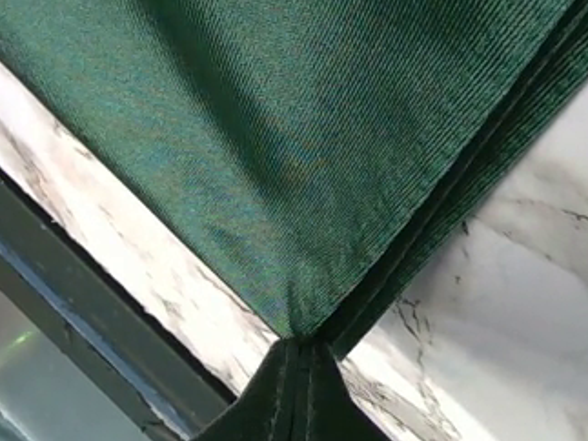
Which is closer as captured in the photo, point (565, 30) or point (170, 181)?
point (565, 30)

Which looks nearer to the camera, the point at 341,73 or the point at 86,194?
the point at 341,73

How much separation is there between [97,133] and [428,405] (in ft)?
0.354

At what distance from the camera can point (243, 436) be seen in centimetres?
9.3

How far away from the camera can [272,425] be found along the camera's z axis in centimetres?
9.7

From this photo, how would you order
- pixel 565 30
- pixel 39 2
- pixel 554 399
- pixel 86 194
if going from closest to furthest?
pixel 565 30
pixel 554 399
pixel 39 2
pixel 86 194

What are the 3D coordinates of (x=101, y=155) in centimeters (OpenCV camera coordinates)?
(-5.1, -1.7, 19.4)

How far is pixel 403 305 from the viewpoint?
0.507ft

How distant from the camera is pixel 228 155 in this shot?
15.1cm

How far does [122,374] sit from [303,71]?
0.815 ft

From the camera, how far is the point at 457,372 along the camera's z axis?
15.6 cm

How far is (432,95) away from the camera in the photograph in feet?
0.352

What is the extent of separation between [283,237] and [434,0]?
6.9cm

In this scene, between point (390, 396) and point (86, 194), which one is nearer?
point (390, 396)

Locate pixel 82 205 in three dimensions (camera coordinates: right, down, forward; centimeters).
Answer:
(-7.0, -0.5, 24.4)

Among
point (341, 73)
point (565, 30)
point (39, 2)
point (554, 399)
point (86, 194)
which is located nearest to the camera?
point (565, 30)

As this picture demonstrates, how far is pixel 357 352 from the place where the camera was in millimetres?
182

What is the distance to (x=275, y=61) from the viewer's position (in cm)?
12.6

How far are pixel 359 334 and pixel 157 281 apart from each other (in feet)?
0.362

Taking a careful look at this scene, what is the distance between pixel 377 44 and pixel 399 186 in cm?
2.5

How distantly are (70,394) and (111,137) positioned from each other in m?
0.321

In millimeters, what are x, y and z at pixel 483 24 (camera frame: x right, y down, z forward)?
(25, -26, 95)

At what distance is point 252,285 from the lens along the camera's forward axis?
174 millimetres
